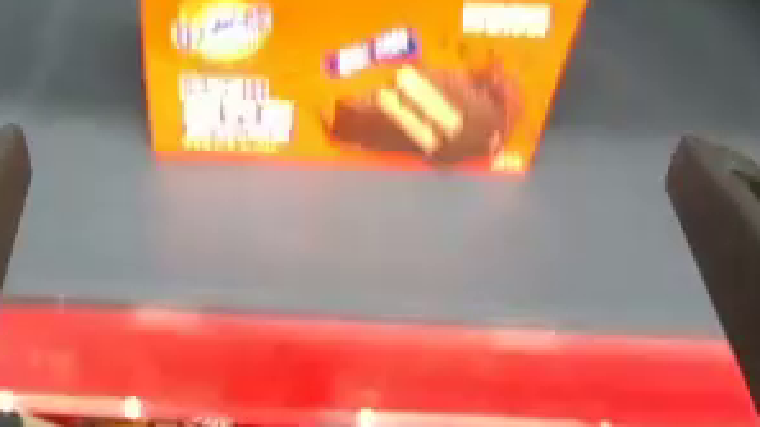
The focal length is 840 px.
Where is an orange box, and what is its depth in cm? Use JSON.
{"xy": [354, 44], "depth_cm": 35.0}
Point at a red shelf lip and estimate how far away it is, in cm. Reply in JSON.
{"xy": [303, 372], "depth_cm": 33.2}
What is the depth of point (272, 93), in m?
0.367
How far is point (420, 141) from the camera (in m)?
0.383
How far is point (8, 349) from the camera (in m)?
0.331
